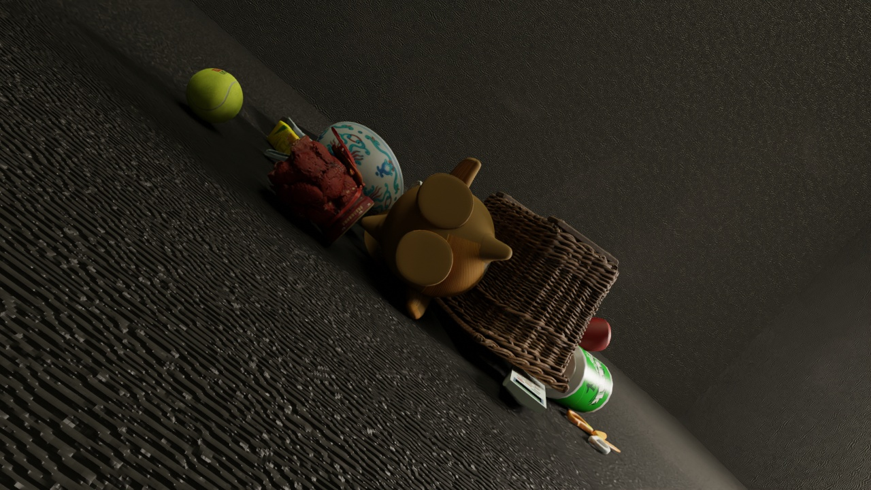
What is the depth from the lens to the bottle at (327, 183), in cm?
69.5
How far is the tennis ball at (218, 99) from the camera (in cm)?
76.0
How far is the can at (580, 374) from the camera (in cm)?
93.4
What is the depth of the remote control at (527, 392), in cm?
74.7
